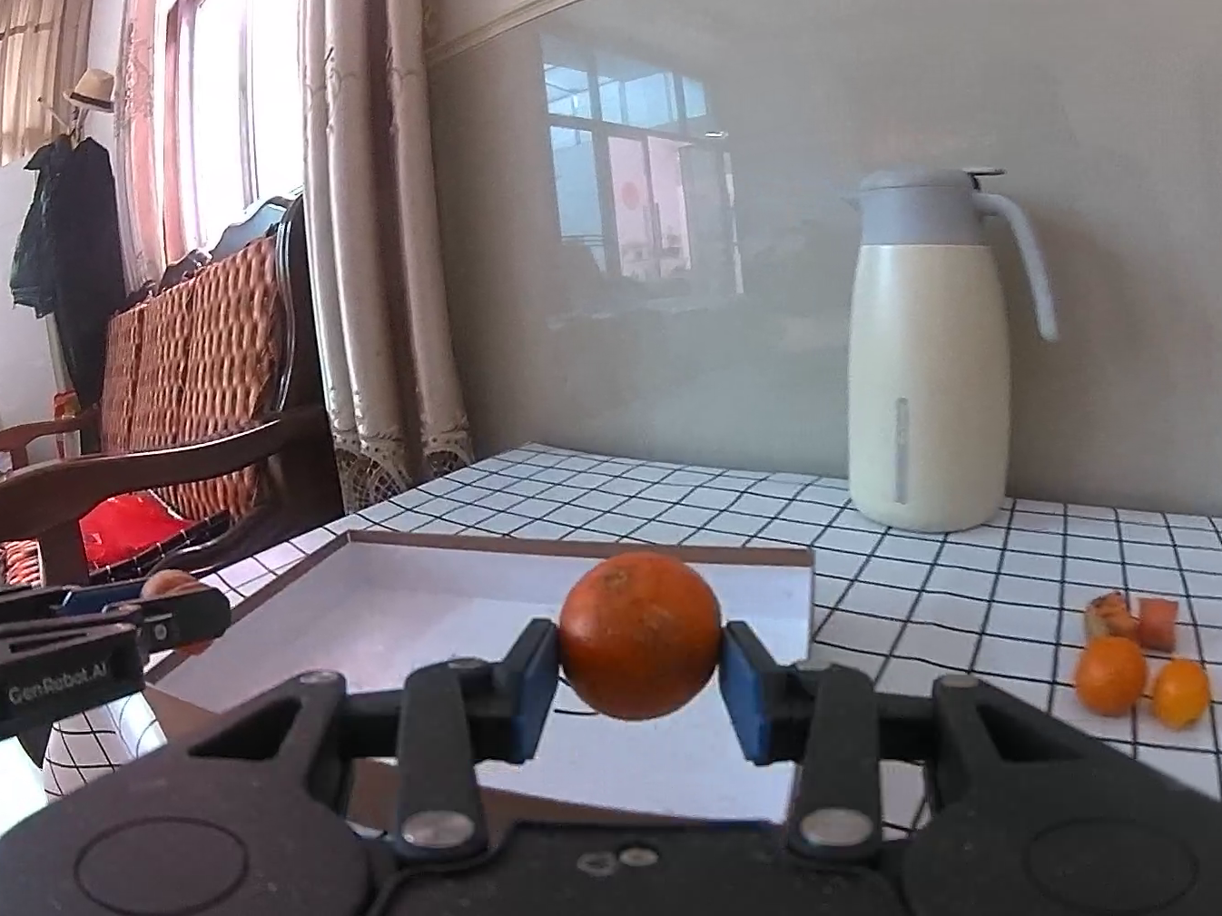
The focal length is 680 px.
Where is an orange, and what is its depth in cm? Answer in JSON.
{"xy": [638, 622], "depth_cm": 13.0}
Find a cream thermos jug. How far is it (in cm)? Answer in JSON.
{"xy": [926, 339], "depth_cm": 45.2}
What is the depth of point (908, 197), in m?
0.436
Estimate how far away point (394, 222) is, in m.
0.784
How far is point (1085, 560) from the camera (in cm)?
41.4
